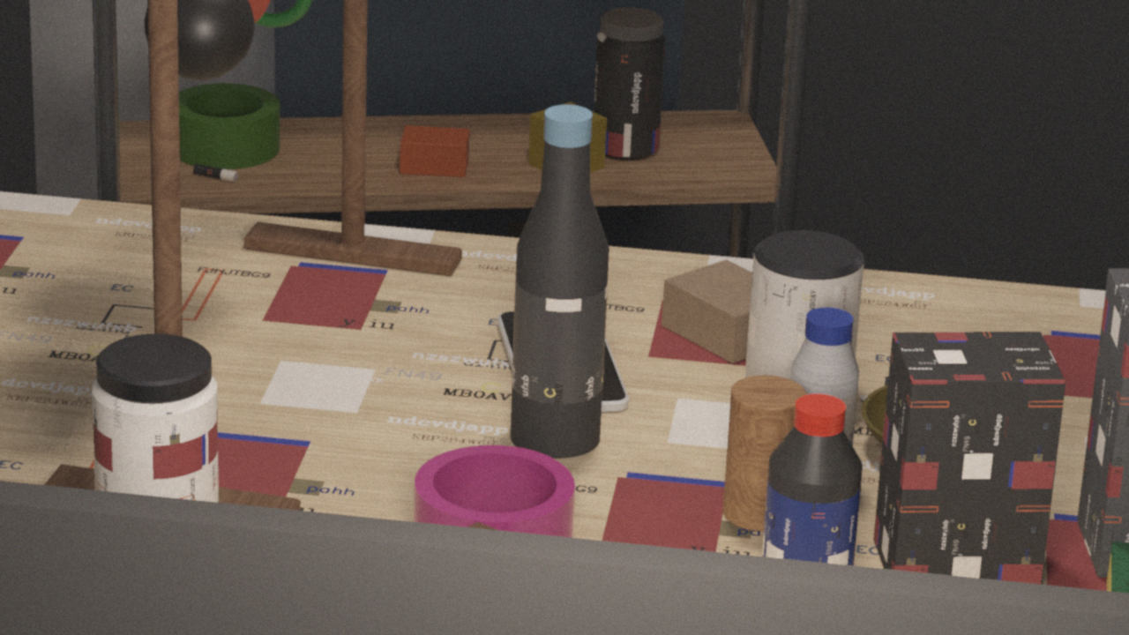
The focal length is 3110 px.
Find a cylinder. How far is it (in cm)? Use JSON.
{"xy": [755, 443], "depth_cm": 193.2}
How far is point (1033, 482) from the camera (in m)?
1.867
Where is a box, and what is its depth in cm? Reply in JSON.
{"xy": [968, 454], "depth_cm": 185.5}
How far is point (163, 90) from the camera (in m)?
1.827
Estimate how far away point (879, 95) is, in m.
4.611
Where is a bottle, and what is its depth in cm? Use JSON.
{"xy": [560, 300], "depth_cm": 198.6}
